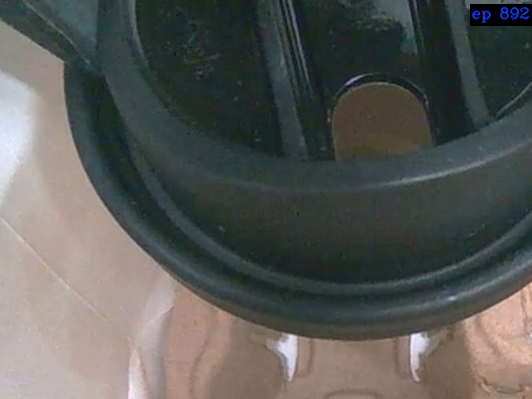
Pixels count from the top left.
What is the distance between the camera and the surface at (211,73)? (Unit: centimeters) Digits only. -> 9.4
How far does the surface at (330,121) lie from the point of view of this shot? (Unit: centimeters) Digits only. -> 9.5
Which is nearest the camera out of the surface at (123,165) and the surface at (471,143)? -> surface at (471,143)
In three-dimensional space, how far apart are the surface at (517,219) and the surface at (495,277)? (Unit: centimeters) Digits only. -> 0.9
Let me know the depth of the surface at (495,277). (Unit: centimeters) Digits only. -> 8.7
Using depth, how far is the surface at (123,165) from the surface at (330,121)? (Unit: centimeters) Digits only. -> 3.3
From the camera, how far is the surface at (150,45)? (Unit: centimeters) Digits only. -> 9.3
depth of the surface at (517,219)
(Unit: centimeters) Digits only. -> 8.9
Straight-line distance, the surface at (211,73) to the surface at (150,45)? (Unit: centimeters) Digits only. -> 0.9
